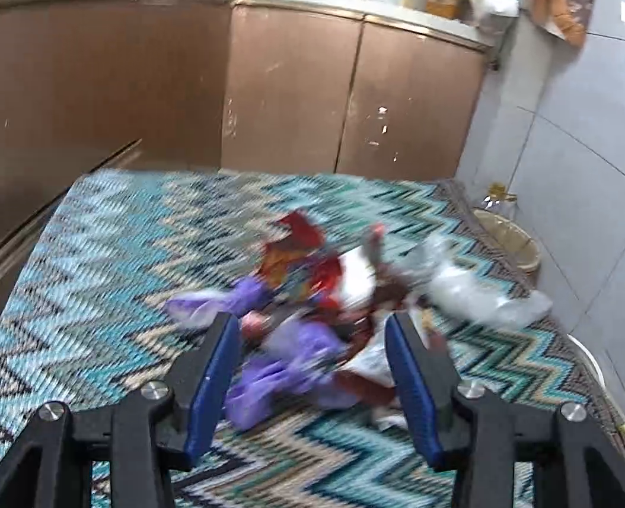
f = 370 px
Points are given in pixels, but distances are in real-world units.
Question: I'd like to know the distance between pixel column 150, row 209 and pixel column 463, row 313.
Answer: 36.8 cm.

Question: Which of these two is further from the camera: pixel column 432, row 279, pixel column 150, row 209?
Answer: Pixel column 150, row 209.

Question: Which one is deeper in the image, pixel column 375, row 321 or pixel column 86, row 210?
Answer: Pixel column 86, row 210.

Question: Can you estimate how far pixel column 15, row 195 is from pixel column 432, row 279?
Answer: 54.3 cm.

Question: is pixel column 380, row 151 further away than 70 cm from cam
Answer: Yes.

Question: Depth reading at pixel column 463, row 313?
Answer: 31.6 cm.

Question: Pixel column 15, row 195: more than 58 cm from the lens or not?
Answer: No.

